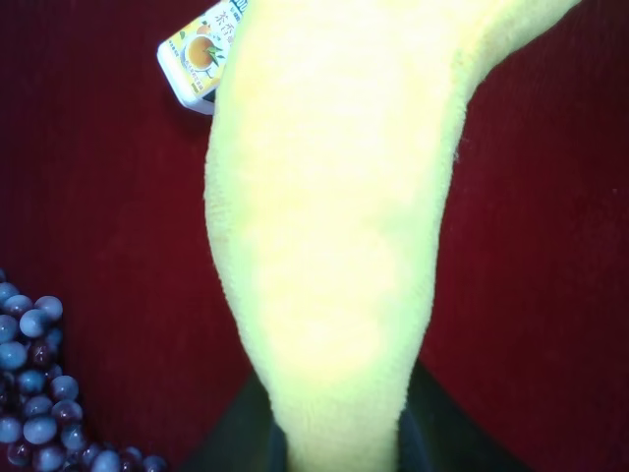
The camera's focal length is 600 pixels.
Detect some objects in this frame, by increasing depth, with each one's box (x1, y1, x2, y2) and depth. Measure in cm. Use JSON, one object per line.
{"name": "white yellow box", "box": [157, 0, 248, 115], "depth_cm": 34.3}
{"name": "purple grape bunch", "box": [0, 268, 168, 472], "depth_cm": 35.3}

